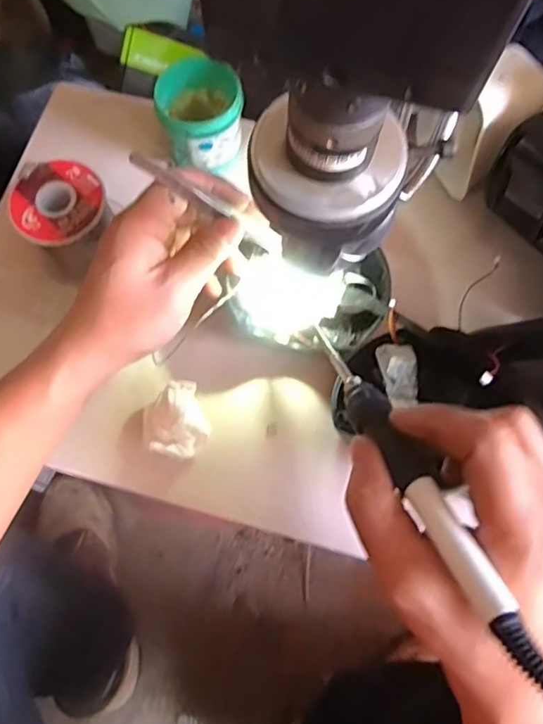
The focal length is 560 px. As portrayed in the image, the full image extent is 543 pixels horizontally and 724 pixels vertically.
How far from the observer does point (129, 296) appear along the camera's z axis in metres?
0.301

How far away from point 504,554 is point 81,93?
17.72 inches

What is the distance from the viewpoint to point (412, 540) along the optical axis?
0.248 metres

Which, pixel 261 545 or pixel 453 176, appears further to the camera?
pixel 261 545

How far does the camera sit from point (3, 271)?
1.323ft

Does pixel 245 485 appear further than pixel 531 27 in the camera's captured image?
No

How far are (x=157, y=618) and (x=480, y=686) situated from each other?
0.617 m

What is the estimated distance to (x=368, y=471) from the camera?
0.869ft

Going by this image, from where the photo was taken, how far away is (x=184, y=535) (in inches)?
31.66

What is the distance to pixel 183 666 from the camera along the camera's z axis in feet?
2.557

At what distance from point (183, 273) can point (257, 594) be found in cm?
60.6

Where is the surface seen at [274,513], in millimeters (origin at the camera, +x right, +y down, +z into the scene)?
(1, 95, 380)

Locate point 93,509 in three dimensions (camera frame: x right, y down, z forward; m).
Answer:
(-0.239, 0.191, 0.779)

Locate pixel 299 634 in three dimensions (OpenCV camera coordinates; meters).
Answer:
(0.035, 0.347, 0.787)

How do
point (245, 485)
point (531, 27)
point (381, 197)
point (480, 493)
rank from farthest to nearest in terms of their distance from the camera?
point (531, 27) > point (245, 485) > point (480, 493) > point (381, 197)

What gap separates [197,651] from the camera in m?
0.785

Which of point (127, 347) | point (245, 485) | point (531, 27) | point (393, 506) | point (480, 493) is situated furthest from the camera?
point (531, 27)

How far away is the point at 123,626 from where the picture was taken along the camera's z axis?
25.32 inches

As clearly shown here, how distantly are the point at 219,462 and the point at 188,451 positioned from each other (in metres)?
0.025

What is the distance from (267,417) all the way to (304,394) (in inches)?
1.18

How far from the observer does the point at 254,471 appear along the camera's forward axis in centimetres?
38.6

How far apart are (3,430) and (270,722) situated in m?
0.624

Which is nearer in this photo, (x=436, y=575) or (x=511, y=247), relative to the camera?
(x=436, y=575)
